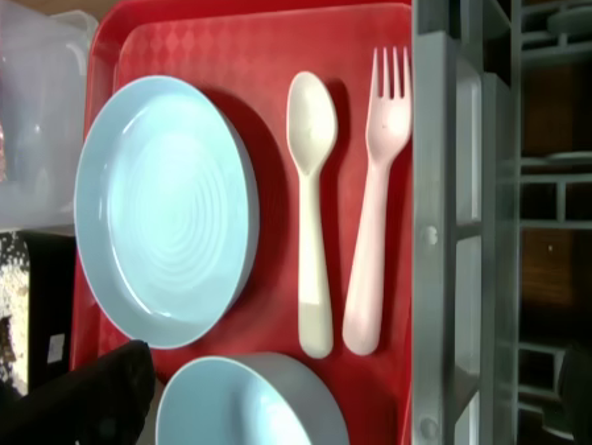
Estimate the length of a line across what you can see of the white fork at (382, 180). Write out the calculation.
Actual span ~ 15.5 cm
Edge pixels: (362, 355), (397, 51)
Span in pixels = sqrt((397 - 362)**2 + (355 - 51)**2) = 306 px
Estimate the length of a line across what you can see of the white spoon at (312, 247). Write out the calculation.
Actual span ~ 15.7 cm
Edge pixels: (312, 74), (312, 357)
Span in pixels = 357 - 74 = 283 px
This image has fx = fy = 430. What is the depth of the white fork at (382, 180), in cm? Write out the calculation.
Distance from the camera = focal length * actual span / span in pixels = 430 * 15.5 / 306 = 21.8 cm
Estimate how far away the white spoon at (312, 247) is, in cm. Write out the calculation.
Distance from the camera = focal length * actual span / span in pixels = 430 * 15.7 / 283 = 23.9 cm
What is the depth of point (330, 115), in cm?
23.0
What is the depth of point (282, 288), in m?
0.260
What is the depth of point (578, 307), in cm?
18.2
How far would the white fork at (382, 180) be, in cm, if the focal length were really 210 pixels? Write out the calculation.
Distance from the camera = focal length * actual span / span in pixels = 210 * 15.5 / 306 = 10.6 cm
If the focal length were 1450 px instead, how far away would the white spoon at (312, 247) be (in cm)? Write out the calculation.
Distance from the camera = focal length * actual span / span in pixels = 1450 * 15.7 / 283 = 80.4 cm
